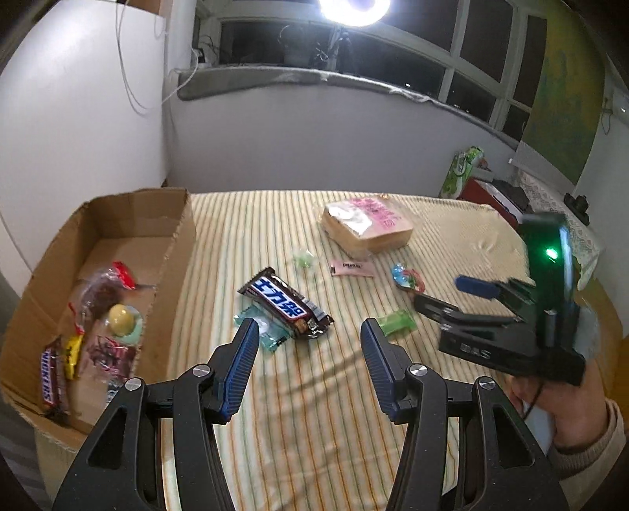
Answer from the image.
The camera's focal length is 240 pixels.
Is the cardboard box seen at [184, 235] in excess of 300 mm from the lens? No
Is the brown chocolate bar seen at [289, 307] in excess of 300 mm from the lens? No
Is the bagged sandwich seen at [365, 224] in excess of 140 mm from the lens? Yes
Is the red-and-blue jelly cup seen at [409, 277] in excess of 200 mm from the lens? Yes
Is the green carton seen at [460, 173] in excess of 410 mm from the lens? Yes
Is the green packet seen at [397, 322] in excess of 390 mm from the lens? No
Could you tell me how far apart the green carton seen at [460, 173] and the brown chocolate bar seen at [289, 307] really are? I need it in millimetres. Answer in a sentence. The Euclidean distance from the green carton seen at [460, 173] to the brown chocolate bar seen at [289, 307] measures 1012 mm.
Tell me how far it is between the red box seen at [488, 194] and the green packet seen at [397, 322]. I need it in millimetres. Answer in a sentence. Measured in 3D, the distance from the red box seen at [488, 194] to the green packet seen at [397, 322] is 857 mm.
